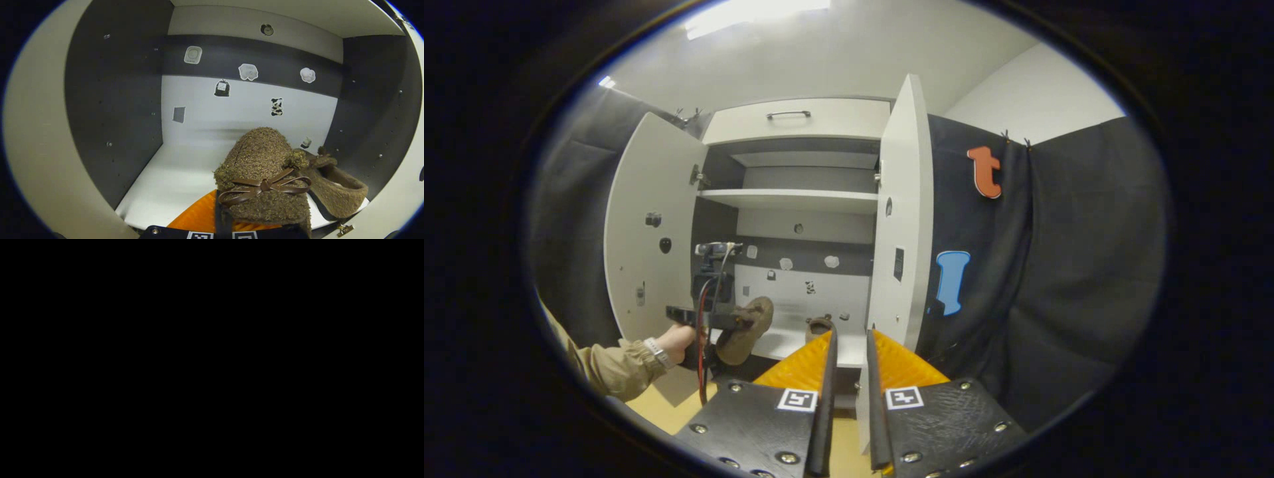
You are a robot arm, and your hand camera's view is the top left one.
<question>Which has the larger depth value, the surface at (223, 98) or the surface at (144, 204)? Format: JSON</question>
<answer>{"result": "surface at (223, 98)"}</answer>
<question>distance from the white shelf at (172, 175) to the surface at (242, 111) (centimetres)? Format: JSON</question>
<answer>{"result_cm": 22.4}</answer>
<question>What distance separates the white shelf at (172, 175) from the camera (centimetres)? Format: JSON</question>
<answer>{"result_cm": 26.6}</answer>
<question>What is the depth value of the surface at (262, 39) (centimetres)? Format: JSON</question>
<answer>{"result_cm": 29.2}</answer>
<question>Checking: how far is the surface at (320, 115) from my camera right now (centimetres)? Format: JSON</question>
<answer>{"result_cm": 34.6}</answer>
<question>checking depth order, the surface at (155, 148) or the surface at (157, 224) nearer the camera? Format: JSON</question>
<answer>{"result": "surface at (157, 224)"}</answer>
